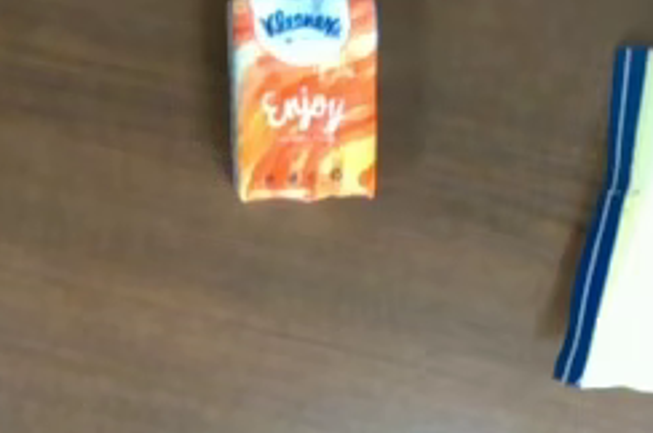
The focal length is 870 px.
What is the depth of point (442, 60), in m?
0.345
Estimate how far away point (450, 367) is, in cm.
35.6
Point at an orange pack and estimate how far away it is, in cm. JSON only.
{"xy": [303, 36], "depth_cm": 30.7}
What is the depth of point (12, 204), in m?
0.331
